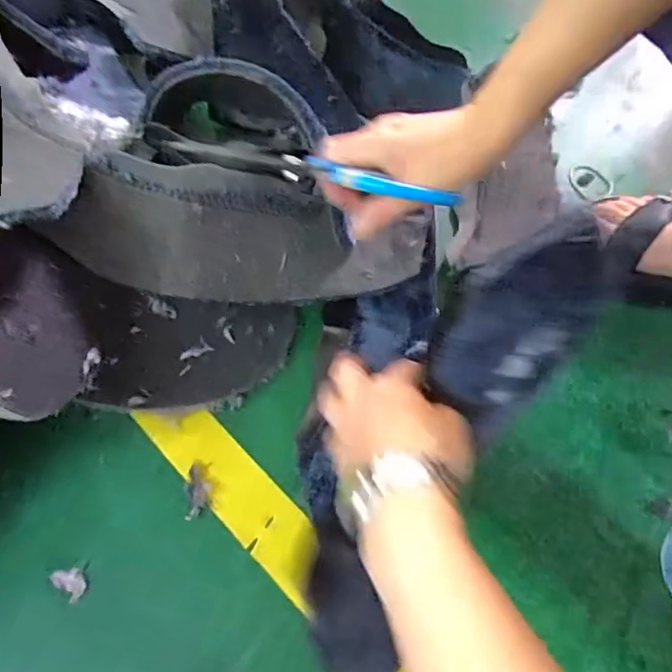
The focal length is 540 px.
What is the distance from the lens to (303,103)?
42.3 cm

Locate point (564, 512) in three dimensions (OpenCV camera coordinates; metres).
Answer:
(0.181, 0.140, 0.428)

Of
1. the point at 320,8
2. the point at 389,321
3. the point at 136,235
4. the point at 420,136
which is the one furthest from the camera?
the point at 320,8

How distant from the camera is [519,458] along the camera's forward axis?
0.440 m

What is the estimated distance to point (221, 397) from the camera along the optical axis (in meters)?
0.444

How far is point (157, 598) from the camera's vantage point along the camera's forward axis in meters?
0.426

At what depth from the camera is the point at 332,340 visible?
18.07 inches

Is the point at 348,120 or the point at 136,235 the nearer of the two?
the point at 136,235

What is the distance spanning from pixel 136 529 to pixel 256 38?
1.578ft

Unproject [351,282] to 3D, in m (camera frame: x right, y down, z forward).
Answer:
(0.013, -0.046, 0.461)

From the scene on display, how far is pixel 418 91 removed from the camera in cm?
56.1

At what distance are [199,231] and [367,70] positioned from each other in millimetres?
278

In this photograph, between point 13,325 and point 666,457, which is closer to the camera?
point 13,325

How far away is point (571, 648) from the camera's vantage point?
384 millimetres

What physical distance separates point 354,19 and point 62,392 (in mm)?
450

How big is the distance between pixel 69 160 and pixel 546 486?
44.2cm

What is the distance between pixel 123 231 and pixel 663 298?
459 mm

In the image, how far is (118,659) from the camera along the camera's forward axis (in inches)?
16.14

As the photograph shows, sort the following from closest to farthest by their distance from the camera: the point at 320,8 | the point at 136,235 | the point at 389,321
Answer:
the point at 136,235 → the point at 389,321 → the point at 320,8

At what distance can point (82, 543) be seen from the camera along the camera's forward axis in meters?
0.429

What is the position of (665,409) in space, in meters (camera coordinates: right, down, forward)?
(0.282, 0.063, 0.462)

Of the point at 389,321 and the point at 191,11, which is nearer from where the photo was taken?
the point at 389,321

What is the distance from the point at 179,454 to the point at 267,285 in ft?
0.498
